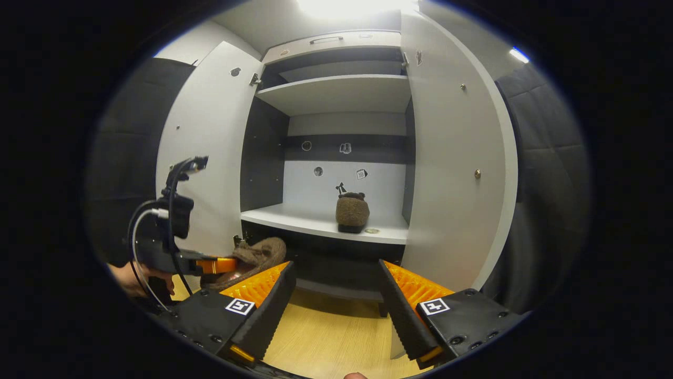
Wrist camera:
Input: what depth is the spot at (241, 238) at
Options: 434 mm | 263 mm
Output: 434 mm
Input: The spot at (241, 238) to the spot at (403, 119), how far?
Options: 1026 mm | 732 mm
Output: 732 mm
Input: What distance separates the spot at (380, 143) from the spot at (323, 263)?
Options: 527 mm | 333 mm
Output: 527 mm
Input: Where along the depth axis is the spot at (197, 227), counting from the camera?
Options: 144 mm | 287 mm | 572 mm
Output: 287 mm
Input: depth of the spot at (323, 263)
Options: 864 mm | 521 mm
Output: 521 mm
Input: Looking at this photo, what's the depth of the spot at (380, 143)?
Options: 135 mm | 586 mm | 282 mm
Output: 586 mm
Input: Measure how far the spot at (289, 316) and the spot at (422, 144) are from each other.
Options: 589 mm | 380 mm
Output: 589 mm
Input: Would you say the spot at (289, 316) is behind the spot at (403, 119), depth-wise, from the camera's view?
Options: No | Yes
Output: No
